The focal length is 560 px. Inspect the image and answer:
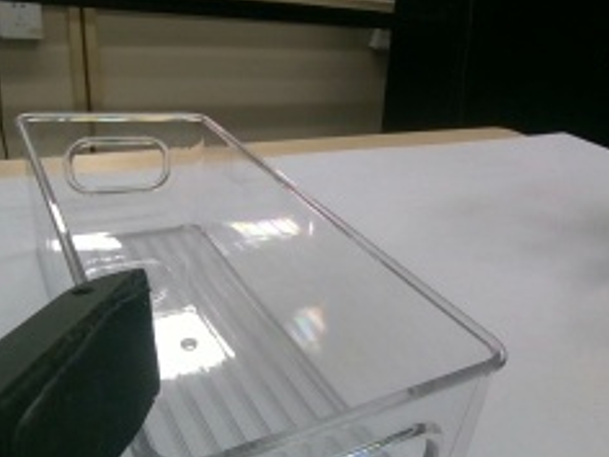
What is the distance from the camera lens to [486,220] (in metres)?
0.431

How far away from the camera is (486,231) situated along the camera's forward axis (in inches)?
16.17

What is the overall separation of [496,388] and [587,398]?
44mm

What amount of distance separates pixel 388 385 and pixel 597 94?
141.4cm

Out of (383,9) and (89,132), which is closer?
(89,132)

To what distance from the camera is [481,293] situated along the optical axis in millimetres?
328

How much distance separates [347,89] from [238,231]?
174.3cm

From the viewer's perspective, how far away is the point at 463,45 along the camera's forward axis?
1.570 m

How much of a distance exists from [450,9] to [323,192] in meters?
1.300

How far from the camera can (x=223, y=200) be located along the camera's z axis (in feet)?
1.066

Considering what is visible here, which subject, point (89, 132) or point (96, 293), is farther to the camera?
point (89, 132)

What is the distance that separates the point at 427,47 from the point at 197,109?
683 millimetres

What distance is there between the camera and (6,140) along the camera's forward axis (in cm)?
142.5

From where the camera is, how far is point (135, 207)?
35.0cm

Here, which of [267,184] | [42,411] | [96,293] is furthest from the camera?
[267,184]

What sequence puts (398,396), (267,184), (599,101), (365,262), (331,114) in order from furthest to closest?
(331,114) → (599,101) → (267,184) → (365,262) → (398,396)

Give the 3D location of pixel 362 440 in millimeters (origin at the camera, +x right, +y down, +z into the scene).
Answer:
(14, 51, 132)

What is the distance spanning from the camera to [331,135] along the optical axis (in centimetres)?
201.3

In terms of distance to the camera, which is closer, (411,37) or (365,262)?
(365,262)

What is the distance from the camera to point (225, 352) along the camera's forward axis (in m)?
0.261

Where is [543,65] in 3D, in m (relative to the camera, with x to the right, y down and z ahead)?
(0.656, -0.446, 1.499)

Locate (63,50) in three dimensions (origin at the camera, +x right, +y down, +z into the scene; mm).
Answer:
(-573, -426, 1421)

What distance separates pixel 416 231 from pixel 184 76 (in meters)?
1.369
